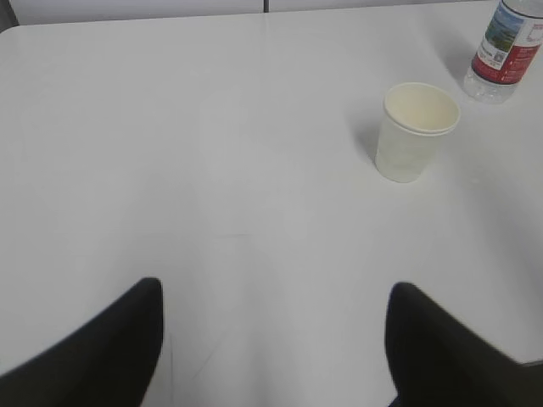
Operator: If the frame stays fixed, which way must the picture move to put the cup in the centre, right or left?
A. left B. right
Robot: A
Operator: A scanner reads this picture one horizontal line at a time, beginning with the bottom line. Which of the bottle at pixel (512, 41) or the cup does it reach first?
A. the cup B. the bottle
Robot: A
Operator: To keep the bottle at pixel (512, 41) from colliding with the cup, which sideways direction in the image should it not be moved, right or left?
A. left B. right
Robot: A
Operator: If you convert top-origin pixel y to y-up coordinates using y' = height - y, which has the smaller y', the cup or the bottle at pixel (512, 41)?
A. the cup B. the bottle
Robot: A
Operator: Were the bottle at pixel (512, 41) exchanged with an item placed at the very middle of the picture, in which direction, left or right, would the item be carried?
A. right B. left
Robot: A
